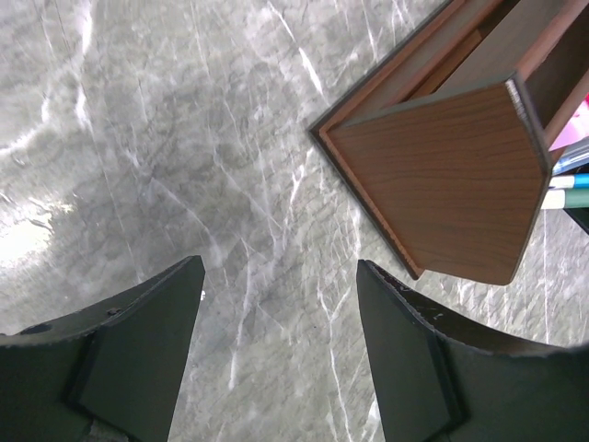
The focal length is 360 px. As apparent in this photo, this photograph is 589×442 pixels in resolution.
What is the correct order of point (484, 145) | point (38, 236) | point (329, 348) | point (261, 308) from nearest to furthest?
point (484, 145) < point (38, 236) < point (261, 308) < point (329, 348)

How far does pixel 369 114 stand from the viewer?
205mm

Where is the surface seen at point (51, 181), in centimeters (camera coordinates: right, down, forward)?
(-12.2, -2.1, 18.0)

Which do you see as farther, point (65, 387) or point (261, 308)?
point (261, 308)

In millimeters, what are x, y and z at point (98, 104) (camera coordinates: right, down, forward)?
(-102, -62, 188)

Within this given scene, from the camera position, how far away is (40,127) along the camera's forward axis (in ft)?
0.578

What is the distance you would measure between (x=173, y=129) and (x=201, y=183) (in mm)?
34

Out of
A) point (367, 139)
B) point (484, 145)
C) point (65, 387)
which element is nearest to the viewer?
point (65, 387)

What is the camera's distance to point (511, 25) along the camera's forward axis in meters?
0.187

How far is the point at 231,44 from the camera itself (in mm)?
218

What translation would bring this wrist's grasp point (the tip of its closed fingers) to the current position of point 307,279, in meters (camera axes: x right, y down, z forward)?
(0.016, 0.022, 0.105)

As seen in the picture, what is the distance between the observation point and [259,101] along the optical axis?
229 mm

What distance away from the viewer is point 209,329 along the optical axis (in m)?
0.223

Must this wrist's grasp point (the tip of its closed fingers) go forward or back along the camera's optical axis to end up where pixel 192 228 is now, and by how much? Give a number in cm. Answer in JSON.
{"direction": "forward", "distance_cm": 6.5}

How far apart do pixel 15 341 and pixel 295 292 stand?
7.77 inches

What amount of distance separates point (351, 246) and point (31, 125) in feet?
0.680

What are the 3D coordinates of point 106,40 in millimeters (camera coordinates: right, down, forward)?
(-98, -96, 187)

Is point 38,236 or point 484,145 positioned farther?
point 38,236

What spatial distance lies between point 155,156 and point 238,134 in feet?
0.171

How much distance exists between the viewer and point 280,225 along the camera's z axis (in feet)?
0.793

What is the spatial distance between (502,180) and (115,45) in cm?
20.7

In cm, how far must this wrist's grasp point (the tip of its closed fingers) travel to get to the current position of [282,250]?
9.5

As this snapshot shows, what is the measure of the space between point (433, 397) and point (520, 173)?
12.5 centimetres

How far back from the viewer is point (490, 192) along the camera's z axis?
0.175m

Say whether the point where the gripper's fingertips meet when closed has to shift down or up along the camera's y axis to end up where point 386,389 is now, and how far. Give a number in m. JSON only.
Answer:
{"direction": "down", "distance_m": 0.031}

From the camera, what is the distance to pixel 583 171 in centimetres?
24.1

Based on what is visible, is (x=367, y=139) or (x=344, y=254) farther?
(x=344, y=254)
